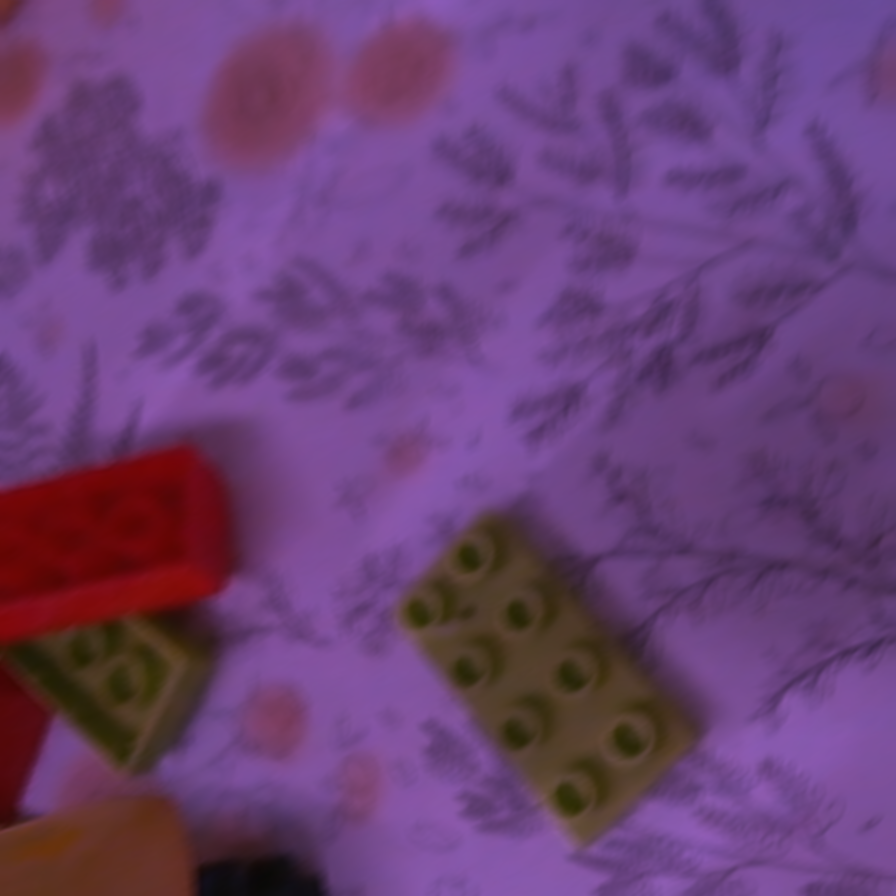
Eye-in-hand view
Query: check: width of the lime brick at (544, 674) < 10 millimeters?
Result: no
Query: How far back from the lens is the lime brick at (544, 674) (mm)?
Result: I'd estimate 192 millimeters.
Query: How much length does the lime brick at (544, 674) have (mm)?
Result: That's around 64 millimeters.
